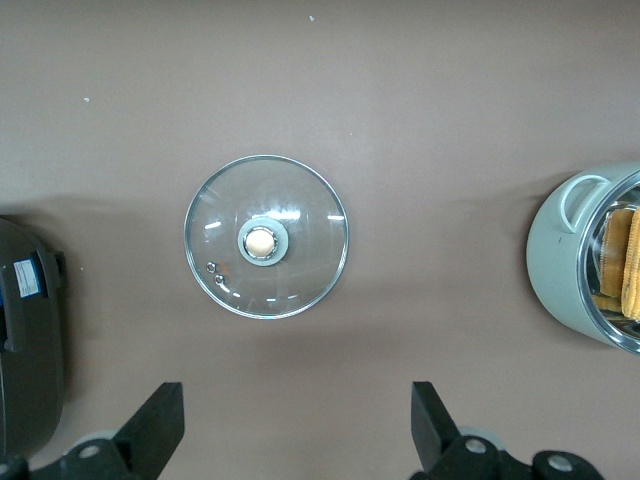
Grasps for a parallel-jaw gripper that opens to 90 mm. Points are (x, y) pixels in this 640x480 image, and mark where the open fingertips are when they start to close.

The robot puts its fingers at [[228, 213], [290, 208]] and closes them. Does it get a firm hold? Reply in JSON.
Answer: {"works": false, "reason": "misses"}

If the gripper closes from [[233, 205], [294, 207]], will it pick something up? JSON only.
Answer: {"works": false, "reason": "misses"}

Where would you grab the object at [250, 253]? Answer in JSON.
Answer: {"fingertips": [[246, 213], [281, 267]]}

